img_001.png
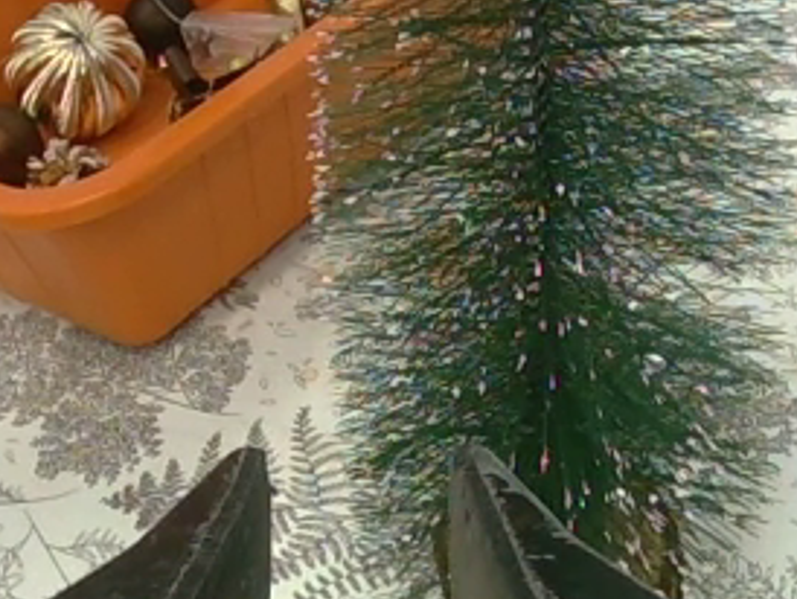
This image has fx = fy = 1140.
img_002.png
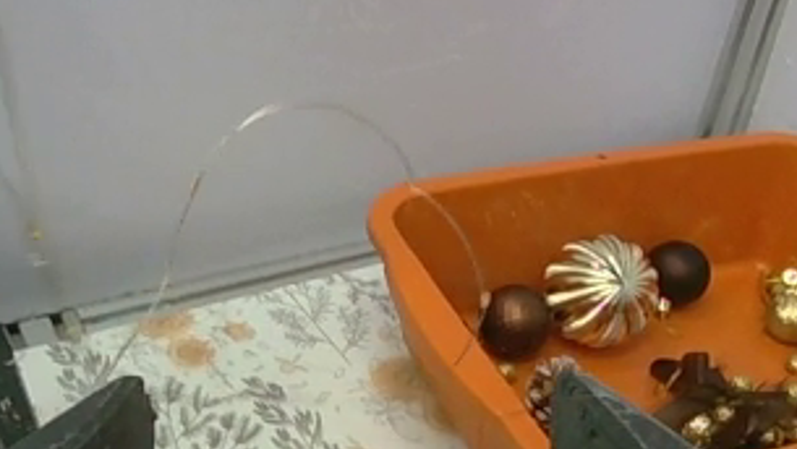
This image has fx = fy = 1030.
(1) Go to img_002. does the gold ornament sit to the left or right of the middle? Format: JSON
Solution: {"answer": "right"}
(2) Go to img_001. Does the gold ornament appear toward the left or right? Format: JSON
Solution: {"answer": "left"}
